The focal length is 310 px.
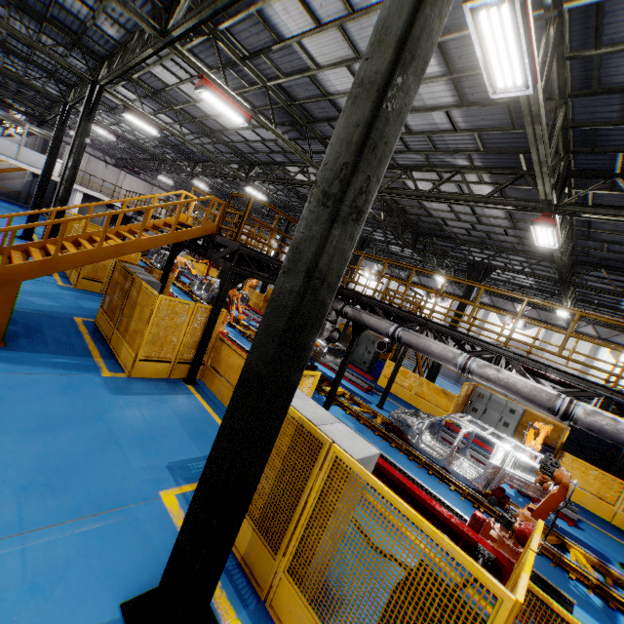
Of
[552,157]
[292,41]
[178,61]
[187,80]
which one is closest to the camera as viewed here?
[552,157]

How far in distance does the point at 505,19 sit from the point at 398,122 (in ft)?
8.29

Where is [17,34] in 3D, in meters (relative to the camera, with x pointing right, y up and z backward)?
(-10.26, 9.65, -10.85)

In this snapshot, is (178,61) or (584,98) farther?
(178,61)

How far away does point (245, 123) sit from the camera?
31.3 ft

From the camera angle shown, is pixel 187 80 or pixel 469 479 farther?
pixel 187 80

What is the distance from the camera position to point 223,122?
46.8 ft

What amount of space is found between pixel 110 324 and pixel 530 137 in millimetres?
11476

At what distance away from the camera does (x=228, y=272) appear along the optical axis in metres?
8.51

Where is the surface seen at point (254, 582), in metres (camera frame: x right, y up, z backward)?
(-0.74, -3.52, -4.06)

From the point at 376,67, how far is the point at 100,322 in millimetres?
10792

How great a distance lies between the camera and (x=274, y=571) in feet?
12.8

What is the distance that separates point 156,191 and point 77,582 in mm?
47243

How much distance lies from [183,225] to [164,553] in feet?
31.3

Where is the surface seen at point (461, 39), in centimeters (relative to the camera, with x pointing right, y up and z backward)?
(281, 511, -586)

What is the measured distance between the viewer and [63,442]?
5113 mm

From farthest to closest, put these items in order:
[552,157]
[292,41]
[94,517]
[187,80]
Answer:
1. [187,80]
2. [292,41]
3. [552,157]
4. [94,517]

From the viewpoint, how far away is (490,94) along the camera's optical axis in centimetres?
482

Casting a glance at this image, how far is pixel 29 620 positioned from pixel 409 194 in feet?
40.8

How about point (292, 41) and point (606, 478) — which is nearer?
point (292, 41)

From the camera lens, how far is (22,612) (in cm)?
297

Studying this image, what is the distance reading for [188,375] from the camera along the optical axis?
883cm

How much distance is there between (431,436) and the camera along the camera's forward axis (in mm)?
10883
